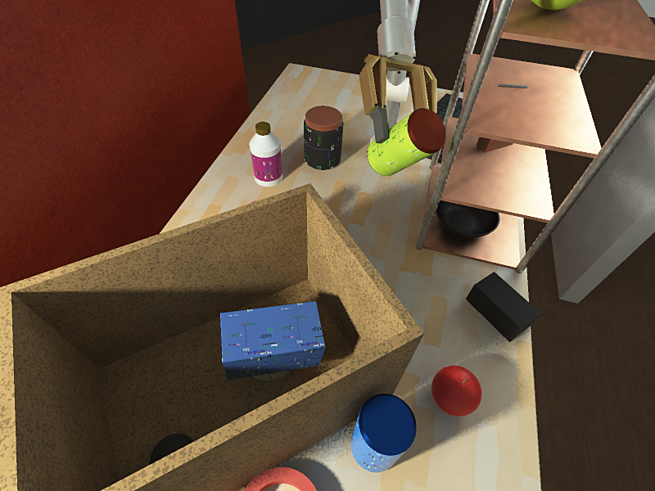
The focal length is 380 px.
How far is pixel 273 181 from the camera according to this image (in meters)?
0.840

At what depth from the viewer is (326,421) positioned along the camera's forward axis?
1.499 ft

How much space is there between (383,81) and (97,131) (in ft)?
1.904

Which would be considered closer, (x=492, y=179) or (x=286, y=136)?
(x=492, y=179)

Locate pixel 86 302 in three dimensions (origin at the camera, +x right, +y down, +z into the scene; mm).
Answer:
(-300, 71, 467)

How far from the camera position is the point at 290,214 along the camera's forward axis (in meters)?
0.539

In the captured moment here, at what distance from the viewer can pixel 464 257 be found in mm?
735

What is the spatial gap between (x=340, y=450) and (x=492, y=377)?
262mm

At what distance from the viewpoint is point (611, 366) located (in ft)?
4.644

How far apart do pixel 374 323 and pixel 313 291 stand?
8.56 inches

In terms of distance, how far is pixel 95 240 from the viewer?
82.0cm

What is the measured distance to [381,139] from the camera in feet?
1.843

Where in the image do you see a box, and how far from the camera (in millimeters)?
(503,306), 614 millimeters

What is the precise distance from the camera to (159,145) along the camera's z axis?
95.3 cm

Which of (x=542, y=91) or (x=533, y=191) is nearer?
(x=542, y=91)

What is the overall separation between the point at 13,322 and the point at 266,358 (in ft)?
0.890

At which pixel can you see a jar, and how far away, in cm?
(322,137), 81.3 cm

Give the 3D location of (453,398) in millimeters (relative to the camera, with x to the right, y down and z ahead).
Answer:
(171, 209, 511)

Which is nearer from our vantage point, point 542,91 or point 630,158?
point 542,91

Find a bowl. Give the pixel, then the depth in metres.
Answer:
[467,219], 0.787 metres
